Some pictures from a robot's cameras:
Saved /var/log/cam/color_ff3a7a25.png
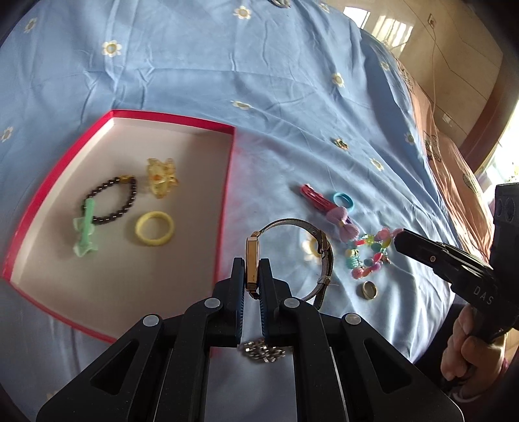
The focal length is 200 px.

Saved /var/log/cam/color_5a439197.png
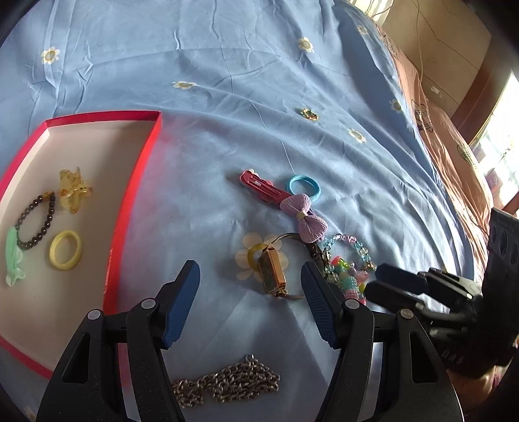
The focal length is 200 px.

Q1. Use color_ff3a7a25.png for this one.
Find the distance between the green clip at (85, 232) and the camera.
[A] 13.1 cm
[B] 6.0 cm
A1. [A] 13.1 cm

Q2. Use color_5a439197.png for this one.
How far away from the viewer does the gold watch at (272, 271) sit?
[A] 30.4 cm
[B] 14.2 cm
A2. [B] 14.2 cm

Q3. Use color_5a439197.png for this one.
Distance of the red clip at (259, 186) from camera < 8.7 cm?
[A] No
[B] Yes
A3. [A] No

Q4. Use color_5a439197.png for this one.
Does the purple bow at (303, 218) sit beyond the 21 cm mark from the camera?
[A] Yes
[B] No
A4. [B] No

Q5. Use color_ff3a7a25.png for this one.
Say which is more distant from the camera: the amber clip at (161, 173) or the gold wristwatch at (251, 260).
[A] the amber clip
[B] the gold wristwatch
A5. [A] the amber clip

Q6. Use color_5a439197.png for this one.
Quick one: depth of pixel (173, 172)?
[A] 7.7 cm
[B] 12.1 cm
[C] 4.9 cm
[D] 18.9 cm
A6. [D] 18.9 cm

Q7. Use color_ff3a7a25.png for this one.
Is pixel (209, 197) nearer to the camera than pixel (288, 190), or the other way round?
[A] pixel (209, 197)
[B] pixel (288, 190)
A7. [A] pixel (209, 197)

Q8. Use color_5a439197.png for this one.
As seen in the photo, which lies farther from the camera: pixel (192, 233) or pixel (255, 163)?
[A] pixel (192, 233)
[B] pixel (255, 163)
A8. [B] pixel (255, 163)

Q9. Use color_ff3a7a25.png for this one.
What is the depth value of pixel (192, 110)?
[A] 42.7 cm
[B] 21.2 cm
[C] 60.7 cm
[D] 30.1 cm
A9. [D] 30.1 cm

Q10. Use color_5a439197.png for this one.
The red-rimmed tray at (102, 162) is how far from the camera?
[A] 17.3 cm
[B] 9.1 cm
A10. [A] 17.3 cm

